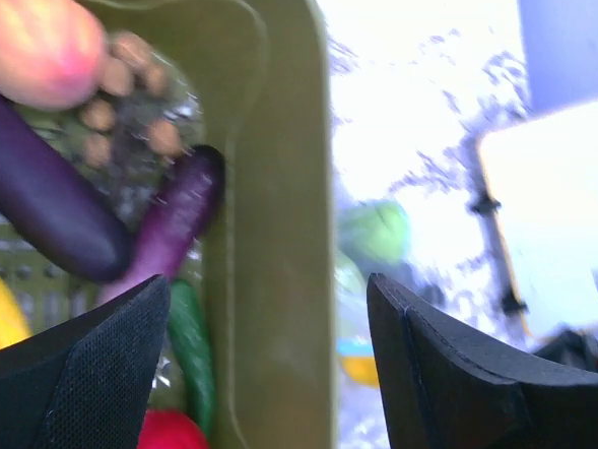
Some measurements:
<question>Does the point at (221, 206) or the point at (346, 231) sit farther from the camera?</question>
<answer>The point at (346, 231)</answer>
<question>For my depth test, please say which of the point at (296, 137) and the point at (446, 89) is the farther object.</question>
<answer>The point at (446, 89)</answer>
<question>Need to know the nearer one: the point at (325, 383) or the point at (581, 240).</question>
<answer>The point at (325, 383)</answer>
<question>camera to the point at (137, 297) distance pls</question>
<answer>11.7 cm</answer>
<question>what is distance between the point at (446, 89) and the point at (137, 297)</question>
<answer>55.7 cm</answer>
